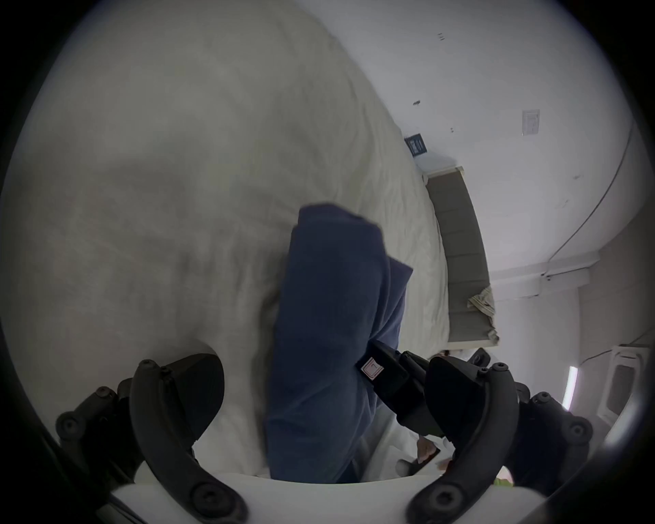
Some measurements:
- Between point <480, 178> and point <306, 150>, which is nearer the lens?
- Point <306, 150>
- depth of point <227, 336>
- 9.2 centimetres
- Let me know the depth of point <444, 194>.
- 110.9 centimetres
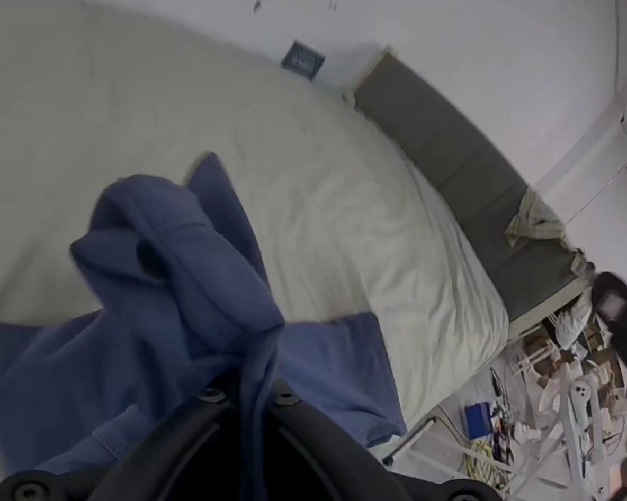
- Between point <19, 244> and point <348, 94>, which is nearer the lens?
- Point <19, 244>
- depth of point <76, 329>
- 16.7 centimetres
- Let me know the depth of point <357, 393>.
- 29.9 centimetres
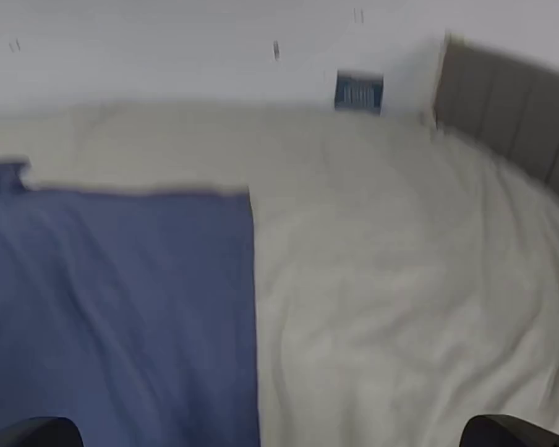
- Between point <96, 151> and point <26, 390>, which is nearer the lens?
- Point <26, 390>
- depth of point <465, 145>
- 89.9 centimetres
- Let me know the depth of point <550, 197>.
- 60.2 centimetres
